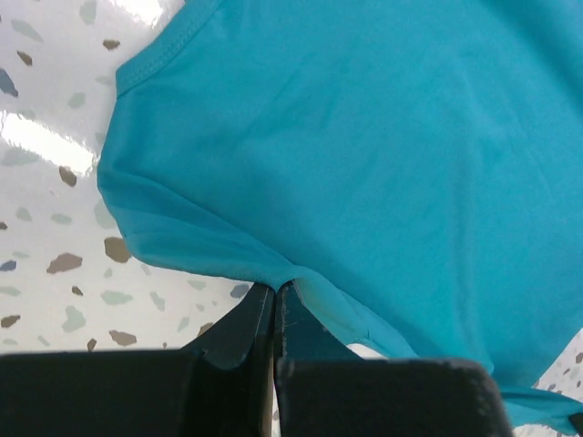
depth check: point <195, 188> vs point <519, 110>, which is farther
point <519, 110>

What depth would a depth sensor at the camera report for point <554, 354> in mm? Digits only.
475

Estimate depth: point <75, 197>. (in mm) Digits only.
224

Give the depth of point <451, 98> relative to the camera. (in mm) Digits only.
288

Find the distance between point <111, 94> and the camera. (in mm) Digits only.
212

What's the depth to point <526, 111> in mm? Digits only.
316

